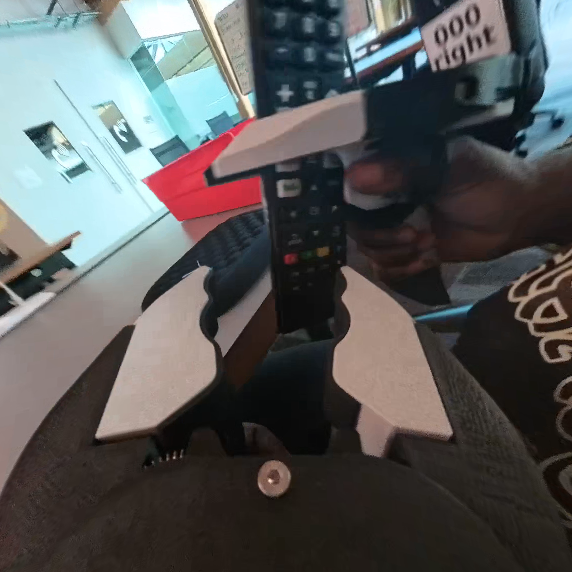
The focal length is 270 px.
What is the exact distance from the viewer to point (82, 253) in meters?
4.193

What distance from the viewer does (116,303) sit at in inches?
13.54

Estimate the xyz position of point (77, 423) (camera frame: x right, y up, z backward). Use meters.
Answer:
(-0.047, -0.031, -0.060)

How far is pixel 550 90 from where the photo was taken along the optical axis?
6.838 ft

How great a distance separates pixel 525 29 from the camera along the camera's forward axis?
13.4 centimetres

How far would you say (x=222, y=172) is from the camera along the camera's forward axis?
10.2 cm

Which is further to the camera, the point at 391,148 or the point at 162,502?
the point at 391,148

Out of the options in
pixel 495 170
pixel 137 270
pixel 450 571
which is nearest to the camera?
pixel 450 571

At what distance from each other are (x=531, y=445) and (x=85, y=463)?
140 millimetres

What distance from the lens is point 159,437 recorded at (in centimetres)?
5.9

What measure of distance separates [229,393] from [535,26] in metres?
0.250

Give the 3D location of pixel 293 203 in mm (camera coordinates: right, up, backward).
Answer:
(3, 36, -122)

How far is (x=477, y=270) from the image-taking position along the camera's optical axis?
111.2 centimetres

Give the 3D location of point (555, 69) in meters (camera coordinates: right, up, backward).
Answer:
(2.176, 1.764, -2.340)

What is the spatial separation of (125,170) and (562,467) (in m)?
5.849

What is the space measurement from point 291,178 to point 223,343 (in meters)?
0.117

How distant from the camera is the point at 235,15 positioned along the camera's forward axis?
1249mm

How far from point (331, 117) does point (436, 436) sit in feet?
0.326

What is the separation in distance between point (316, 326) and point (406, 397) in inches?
5.45

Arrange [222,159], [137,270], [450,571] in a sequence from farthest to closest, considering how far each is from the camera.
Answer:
[137,270]
[222,159]
[450,571]

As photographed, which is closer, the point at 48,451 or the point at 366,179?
the point at 48,451

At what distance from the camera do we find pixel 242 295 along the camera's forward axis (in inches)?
8.80

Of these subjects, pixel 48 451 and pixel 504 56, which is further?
pixel 504 56
